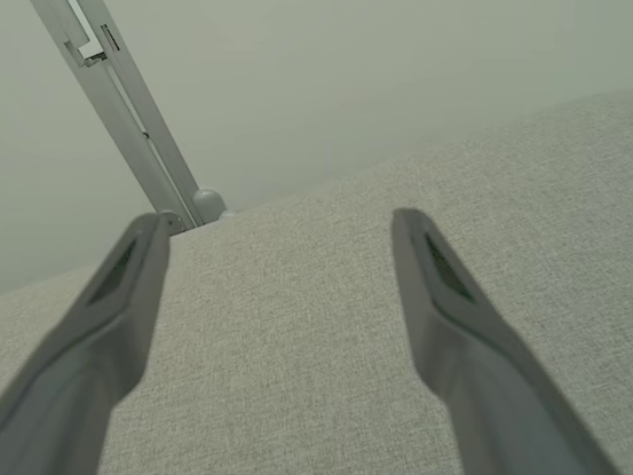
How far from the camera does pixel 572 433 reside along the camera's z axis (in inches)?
2.89

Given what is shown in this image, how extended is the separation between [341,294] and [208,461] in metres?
0.12

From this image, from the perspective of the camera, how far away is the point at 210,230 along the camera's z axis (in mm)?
489

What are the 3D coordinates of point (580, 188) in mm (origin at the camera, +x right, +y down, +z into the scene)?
(168, -32, 375)

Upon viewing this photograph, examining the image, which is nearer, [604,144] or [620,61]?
[604,144]

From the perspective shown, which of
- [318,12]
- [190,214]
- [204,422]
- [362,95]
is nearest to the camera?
[204,422]

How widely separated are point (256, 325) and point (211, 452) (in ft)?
0.28

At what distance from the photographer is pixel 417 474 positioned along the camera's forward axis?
25.7 centimetres

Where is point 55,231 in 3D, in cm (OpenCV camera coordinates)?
(-38.2, -0.7, 80.0)

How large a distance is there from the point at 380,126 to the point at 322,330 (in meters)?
0.49

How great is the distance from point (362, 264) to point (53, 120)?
1.725 feet

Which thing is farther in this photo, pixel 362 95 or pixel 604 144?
pixel 362 95

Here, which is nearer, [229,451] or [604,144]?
[229,451]

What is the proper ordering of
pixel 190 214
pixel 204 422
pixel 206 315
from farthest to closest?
pixel 190 214
pixel 206 315
pixel 204 422

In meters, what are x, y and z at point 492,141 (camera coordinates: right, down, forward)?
(0.138, -0.076, 0.453)

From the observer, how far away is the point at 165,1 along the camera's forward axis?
64.4 centimetres

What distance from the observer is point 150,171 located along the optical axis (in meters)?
0.77

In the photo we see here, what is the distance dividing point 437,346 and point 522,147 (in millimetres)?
378

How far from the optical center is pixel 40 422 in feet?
0.22

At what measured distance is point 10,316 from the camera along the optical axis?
469 millimetres

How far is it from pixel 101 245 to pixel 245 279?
0.50 meters

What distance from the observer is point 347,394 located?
11.71 inches

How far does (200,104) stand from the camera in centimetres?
72.7
